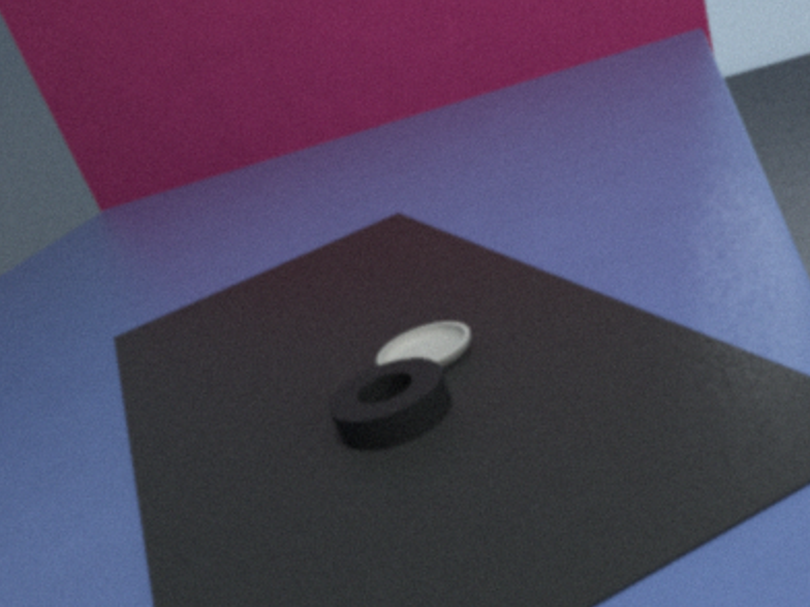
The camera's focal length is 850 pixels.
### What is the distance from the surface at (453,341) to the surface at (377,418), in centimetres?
11.3

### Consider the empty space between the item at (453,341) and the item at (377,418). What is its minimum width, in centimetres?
0.5

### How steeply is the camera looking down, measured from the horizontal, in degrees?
20

